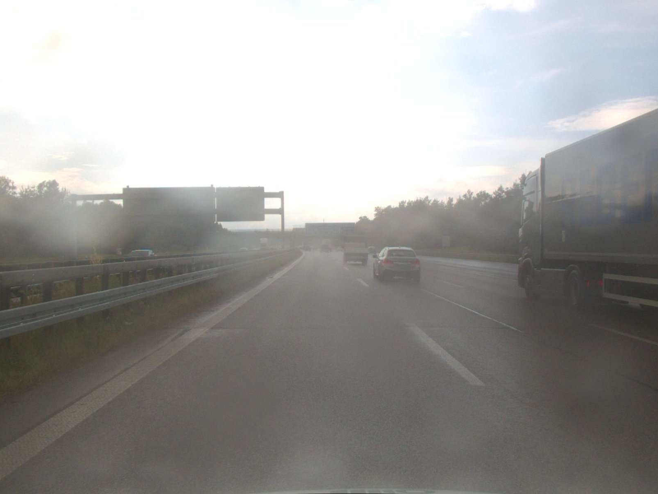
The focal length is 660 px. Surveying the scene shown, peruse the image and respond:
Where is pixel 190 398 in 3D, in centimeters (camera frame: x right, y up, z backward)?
(-139, -144, -670)

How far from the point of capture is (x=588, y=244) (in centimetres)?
1497

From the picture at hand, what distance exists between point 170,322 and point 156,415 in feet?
24.5

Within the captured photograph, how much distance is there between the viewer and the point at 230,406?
249 inches

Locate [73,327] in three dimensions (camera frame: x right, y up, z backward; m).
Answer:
(-4.00, -1.19, -10.55)

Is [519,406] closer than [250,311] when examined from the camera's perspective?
Yes

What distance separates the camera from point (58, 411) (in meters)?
6.03

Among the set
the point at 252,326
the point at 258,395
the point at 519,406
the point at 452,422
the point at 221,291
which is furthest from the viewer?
the point at 221,291

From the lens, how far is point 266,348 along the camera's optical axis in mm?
10045

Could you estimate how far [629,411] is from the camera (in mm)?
6147

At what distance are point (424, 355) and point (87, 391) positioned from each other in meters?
4.46

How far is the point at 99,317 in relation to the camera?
1216 centimetres

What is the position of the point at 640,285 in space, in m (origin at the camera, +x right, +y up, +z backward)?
(6.92, -0.83, -14.56)

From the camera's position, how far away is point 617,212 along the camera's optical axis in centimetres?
1403

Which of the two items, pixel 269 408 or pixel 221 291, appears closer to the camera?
pixel 269 408

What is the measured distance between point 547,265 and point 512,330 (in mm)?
6798

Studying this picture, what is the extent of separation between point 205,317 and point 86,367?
6002mm

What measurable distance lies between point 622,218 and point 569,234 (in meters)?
1.86

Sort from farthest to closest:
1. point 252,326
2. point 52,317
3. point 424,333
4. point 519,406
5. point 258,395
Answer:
point 252,326 → point 424,333 → point 52,317 → point 258,395 → point 519,406

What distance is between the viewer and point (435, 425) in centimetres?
567

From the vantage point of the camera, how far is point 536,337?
36.0 feet

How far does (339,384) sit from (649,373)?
12.5 ft

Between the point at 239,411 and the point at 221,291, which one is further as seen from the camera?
the point at 221,291
